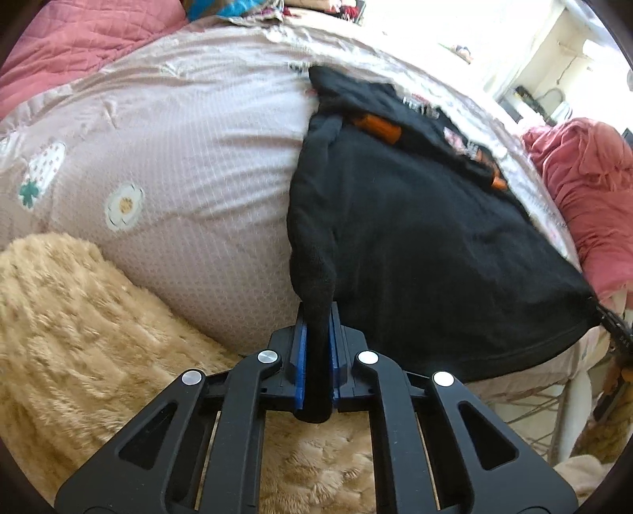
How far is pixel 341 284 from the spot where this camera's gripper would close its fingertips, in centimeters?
2.4

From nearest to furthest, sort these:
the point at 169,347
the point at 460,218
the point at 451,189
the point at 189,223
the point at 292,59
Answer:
the point at 169,347
the point at 189,223
the point at 460,218
the point at 451,189
the point at 292,59

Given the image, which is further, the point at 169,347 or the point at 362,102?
the point at 362,102

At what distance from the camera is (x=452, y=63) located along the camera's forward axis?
185.8cm

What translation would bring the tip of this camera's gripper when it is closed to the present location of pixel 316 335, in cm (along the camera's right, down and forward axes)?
(0.0, -0.1, -3.4)

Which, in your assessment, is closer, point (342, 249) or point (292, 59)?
point (342, 249)

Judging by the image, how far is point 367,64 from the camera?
46.4cm

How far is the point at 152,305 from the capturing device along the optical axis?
0.401 ft

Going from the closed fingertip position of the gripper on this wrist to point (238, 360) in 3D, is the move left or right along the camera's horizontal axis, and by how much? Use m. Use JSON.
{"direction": "left", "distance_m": 0.047}

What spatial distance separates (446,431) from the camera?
0.139ft

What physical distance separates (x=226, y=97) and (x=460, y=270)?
0.960 ft

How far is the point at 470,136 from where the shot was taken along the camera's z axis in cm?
44.8

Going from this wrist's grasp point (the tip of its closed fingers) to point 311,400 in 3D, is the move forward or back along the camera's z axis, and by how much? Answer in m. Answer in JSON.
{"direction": "back", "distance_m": 0.045}

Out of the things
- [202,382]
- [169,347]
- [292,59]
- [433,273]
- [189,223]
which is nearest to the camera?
[202,382]

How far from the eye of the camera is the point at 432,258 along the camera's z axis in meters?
0.173

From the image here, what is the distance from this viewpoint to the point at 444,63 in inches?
74.45

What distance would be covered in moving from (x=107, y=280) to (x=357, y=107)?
0.894 feet

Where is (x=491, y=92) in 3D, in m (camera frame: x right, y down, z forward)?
(2.164, -1.974, 1.926)

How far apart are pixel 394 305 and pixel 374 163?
0.400ft

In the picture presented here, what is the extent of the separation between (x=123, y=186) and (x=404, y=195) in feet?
0.738

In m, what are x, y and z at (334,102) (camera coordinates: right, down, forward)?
(0.021, -0.166, 0.233)

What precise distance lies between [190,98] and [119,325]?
0.237 metres

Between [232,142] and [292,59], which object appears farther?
[292,59]

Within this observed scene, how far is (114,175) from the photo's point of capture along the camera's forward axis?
0.134 metres

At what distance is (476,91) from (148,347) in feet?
6.848

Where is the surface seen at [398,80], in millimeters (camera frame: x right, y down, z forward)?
(205, -430, 472)

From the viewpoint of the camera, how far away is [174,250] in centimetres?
13.7
